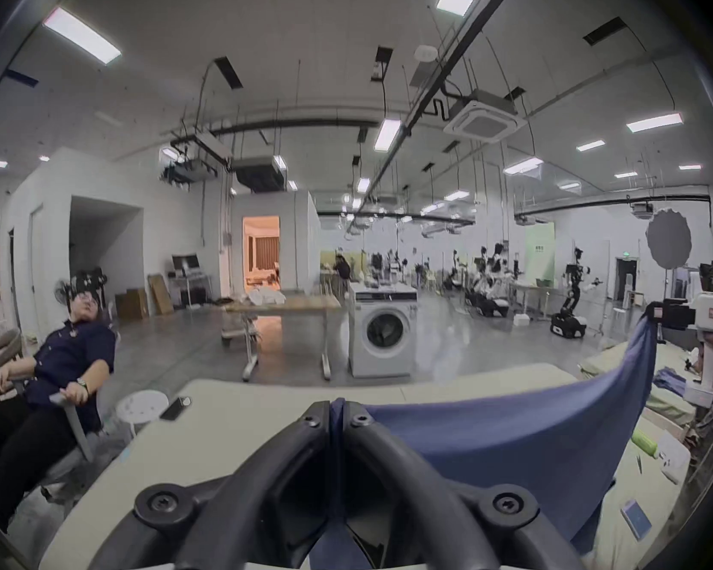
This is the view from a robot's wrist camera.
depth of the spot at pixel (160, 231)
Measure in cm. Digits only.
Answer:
428
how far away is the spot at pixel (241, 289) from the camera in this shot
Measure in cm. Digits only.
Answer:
674
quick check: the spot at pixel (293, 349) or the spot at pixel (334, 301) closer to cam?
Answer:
spot at pixel (334, 301)
